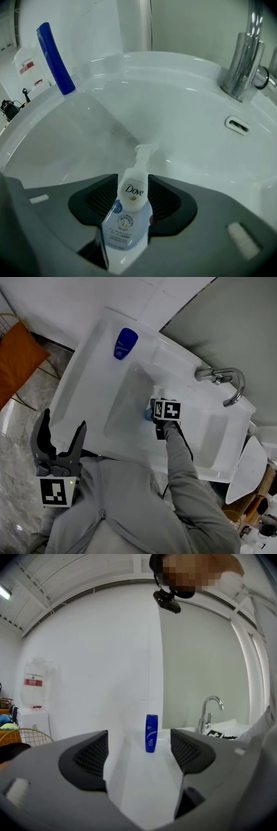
depth offset pixel (107,158) relative to the white sink basin seen at (191,130) = 47 mm
depth offset pixel (175,162) relative to pixel (138,175) = 32 mm
depth offset pixel (137,135) relative to pixel (179,135) = 37 mm
